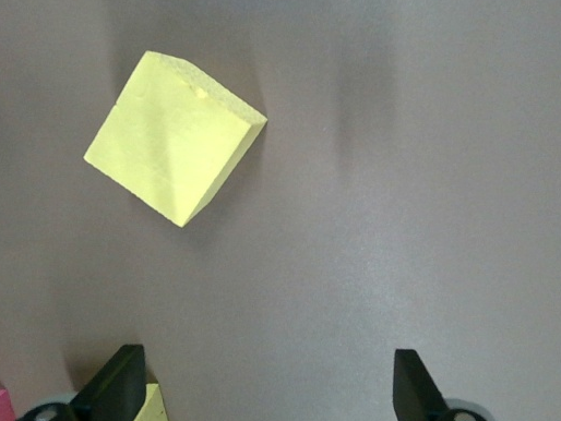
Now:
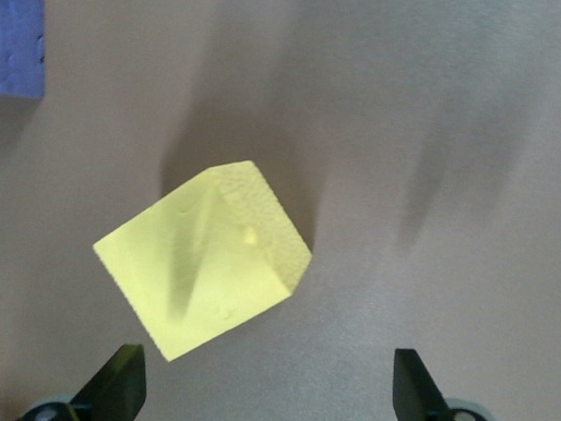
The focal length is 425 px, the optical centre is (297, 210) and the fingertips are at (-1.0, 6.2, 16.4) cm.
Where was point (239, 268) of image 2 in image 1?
[203, 121]
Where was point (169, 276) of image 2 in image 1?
[152, 155]
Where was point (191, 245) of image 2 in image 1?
[159, 121]
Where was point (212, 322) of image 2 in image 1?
[200, 175]
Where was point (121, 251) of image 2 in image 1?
[107, 152]
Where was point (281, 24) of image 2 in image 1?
out of view
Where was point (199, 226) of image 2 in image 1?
[158, 102]
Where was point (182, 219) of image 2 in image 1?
[143, 102]
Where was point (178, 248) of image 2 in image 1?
[150, 128]
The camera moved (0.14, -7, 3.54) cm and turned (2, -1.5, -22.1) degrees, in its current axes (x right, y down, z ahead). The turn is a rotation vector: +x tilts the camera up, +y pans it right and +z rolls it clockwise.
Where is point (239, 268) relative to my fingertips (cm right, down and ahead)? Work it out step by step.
In image 1: (203, 121)
Lens distortion: small
Corrected for the turn = (203, 121) rotated by (-2, 1.5, 22.1) degrees = (252, 110)
Disparity in y = 110 − 268 = -158 px
Pixels from centre = 110 − 210 = -100 px
Depth = (focal length × move down − pixels from centre × move ahead) / disparity = (425 × (-7) − (-100) × 3.54) / (-158) = (-2975 − (-354)) / (-158) = -2621 / (-158) = 16.6 cm
Right of the camera = (x − centre x) × depth / focal length = (239 − 297) × 16.6 / 425 = -2.3 cm
Down from the camera = (y − centre y) × depth / focal length = (268 − 210) × 16.6 / 425 = 2.3 cm
Offset = (right, down, depth) − fingertips = (-2.3, 2.3, 16.6) − (-1.0, 6.2, 16.4) = (-1.3, -3.9, 0.2) cm
Between the fingers? no
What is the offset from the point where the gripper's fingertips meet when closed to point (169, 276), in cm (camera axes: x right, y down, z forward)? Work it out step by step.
In image 1: (152, 155)
Lens distortion: small
Corrected for the turn = (152, 155) rotated by (-2, 1.5, 22.1) degrees = (193, 122)
Disparity in y = 122 − 276 = -154 px
Pixels from centre = 122 − 210 = -88 px
Depth = (focal length × move down − pixels from centre × move ahead) / disparity = (425 × (-7) − (-88) × 3.54) / (-154) = (-2975 − (-311.52)) / (-154) = -2663.48 / (-154) = 17.3 cm
Right of the camera = (x − centre x) × depth / focal length = (169 − 297) × 17.3 / 425 = -5.2 cm
Down from the camera = (y − centre y) × depth / focal length = (276 − 210) × 17.3 / 425 = 2.7 cm
Offset = (right, down, depth) − fingertips = (-5.2, 2.7, 17.3) − (-1.0, 6.2, 16.4) = (-4.2, -3.5, 0.9) cm
Between the fingers? no
